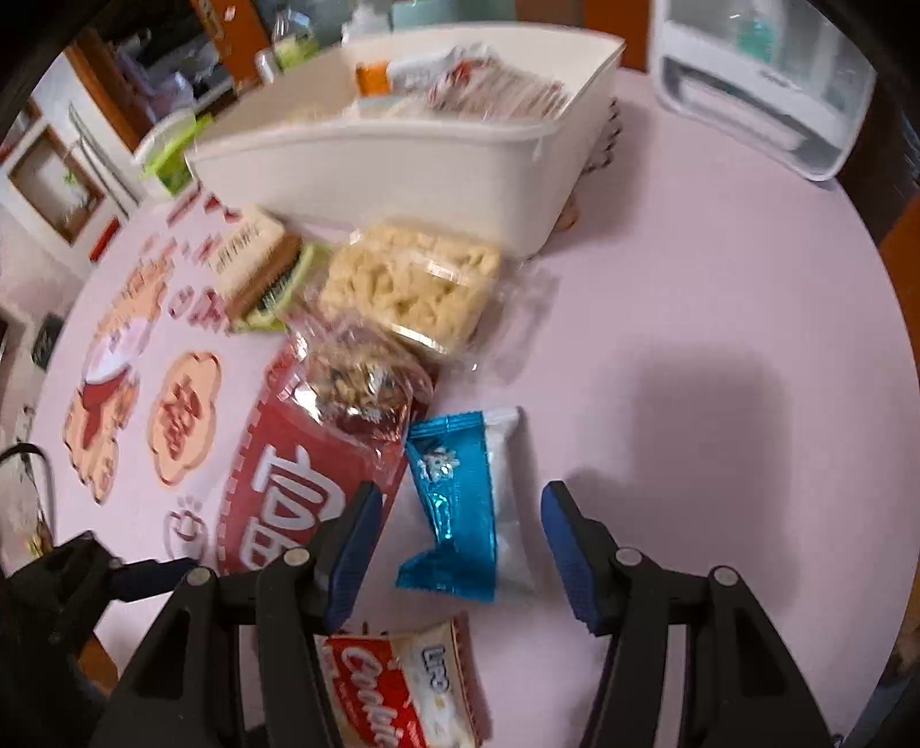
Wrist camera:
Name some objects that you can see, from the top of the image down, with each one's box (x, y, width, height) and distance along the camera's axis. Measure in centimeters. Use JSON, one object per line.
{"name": "white plastic bin", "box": [187, 24, 437, 233], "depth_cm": 12.2}
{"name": "wrapped nut candy", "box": [319, 224, 182, 132], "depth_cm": 14.5}
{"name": "green snack packet", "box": [231, 242, 100, 89], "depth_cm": 16.7}
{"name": "wrapped nut candy", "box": [282, 311, 150, 137], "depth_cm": 13.2}
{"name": "blue snack packet", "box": [397, 408, 135, 194], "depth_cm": 12.7}

